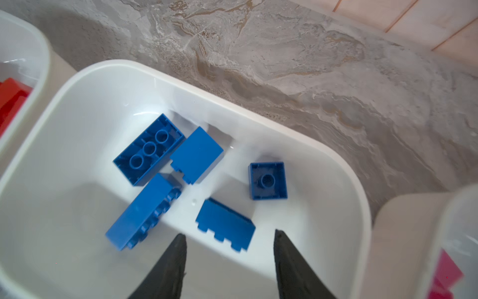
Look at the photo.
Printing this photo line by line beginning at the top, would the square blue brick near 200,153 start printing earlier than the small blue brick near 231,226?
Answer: yes
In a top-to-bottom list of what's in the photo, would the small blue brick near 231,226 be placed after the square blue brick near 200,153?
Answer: yes
